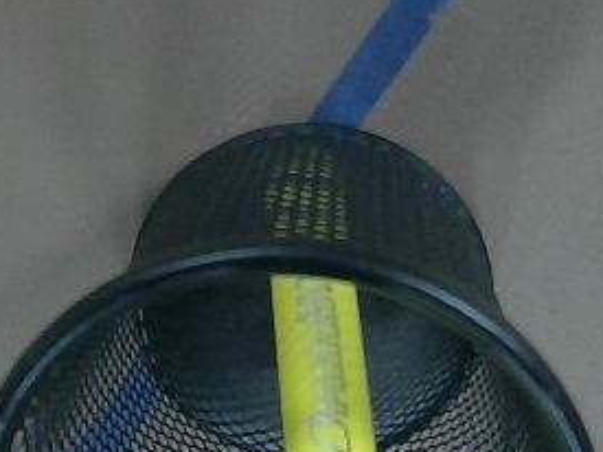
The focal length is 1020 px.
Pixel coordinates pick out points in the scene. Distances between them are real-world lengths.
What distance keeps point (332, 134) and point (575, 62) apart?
0.052m

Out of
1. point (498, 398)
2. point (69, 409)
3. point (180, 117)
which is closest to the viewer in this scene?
point (69, 409)

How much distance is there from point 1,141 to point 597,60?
0.128m

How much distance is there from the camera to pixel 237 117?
0.725ft

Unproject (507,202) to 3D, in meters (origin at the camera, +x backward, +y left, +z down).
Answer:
(-0.224, -0.045, -0.005)

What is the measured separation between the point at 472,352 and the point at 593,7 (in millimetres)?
77

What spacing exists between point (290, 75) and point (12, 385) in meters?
0.103

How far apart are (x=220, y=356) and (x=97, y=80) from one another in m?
0.067

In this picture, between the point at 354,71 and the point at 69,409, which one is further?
the point at 354,71

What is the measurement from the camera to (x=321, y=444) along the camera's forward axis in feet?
0.548

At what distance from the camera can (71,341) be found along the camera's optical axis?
0.442ft

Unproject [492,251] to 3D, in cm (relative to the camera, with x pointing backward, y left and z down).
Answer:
(-22.7, -4.2, 0.6)

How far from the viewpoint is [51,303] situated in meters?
0.236

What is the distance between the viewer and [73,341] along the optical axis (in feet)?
0.442

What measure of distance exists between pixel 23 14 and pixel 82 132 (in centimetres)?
2.7

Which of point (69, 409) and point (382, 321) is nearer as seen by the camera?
point (69, 409)

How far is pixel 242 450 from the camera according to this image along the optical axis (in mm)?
238

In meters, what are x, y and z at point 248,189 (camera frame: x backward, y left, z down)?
(-0.183, 0.009, -0.006)

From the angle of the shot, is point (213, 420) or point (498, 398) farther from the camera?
point (213, 420)

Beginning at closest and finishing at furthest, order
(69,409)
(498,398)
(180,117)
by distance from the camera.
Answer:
1. (69,409)
2. (498,398)
3. (180,117)

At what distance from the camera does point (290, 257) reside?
0.130m

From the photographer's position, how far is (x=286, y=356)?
17.7 centimetres

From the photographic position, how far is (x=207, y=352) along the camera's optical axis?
23.2cm
